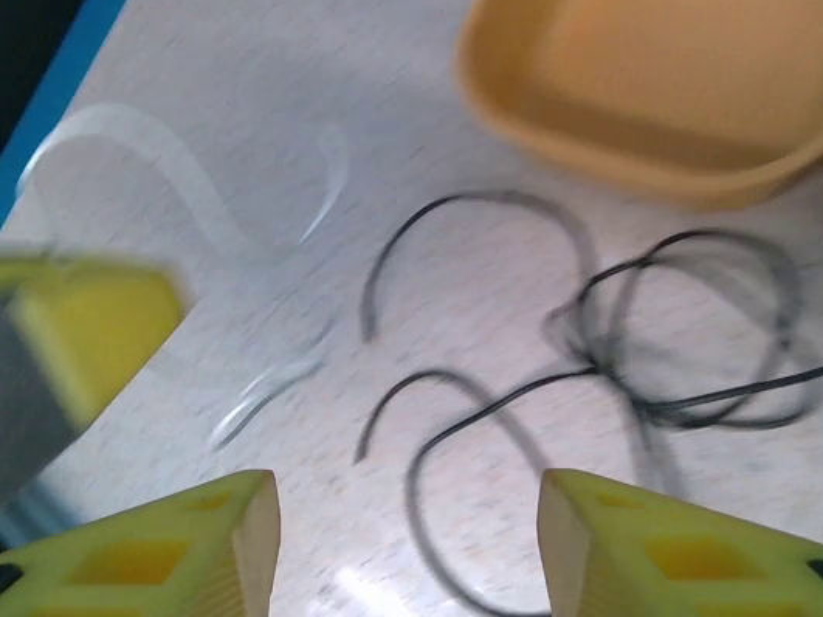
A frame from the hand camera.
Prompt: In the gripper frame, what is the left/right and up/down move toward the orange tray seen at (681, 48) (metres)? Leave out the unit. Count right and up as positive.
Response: (+0.139, +0.041)

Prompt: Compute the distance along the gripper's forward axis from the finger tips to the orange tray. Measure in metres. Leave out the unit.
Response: 0.253

